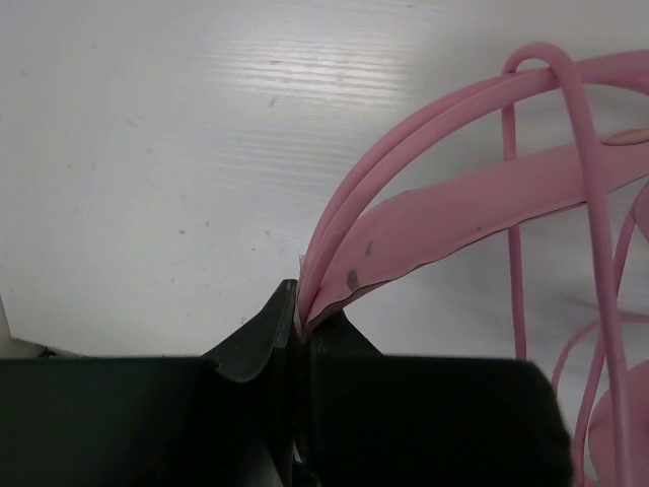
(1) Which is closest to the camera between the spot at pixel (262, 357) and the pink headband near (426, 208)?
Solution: the spot at pixel (262, 357)
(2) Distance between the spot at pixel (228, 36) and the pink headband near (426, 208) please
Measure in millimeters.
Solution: 226 mm
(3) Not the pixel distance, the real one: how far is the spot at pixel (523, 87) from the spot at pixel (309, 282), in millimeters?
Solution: 78 mm
